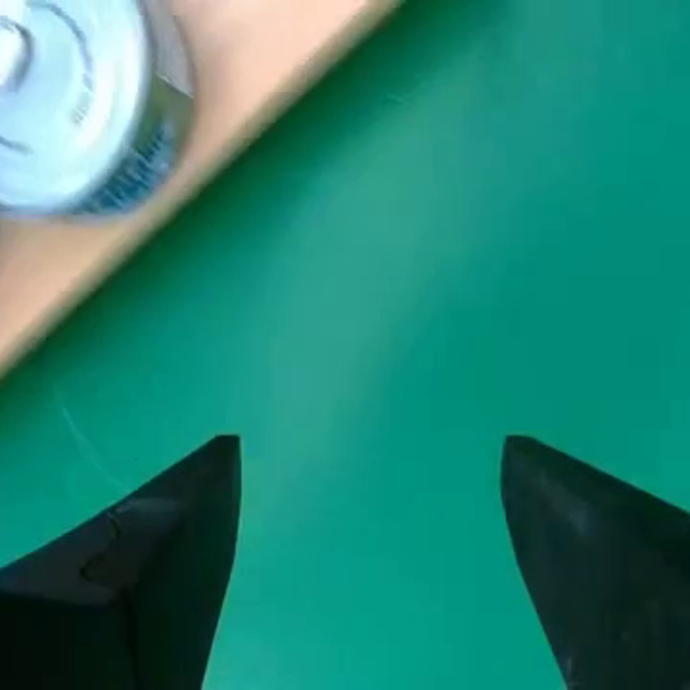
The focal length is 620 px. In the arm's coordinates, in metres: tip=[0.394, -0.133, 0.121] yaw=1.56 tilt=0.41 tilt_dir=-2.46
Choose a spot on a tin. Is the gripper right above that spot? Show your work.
Tin: at (46, 83)
Where the gripper would land: (417, 389)
Error right in the picture ≈ -0.101 m
Error up in the picture ≈ 0.095 m
Picture right, in the arm's axes = (cos(yaw), sin(yaw)) = (cos(1.56), sin(1.56)) = (0.011, 1.000)
Picture up, in the arm's axes = (-sin(yaw), cos(yaw)) = (-1.000, 0.011)
Move = error right * picture right + error up * picture up = -0.101 * (0.011, 1.000) + 0.095 * (-1.000, 0.011) = (-0.096, -0.100) m
Goal = tip + move = (0.394, -0.133) + (-0.096, -0.100) = (0.298, -0.233) m
Length of the move = sqrt((-0.096)^2 + (-0.100)^2) = 0.139 m
Lined up (within 0.02 m)? 0.139 >= 0.02, so no
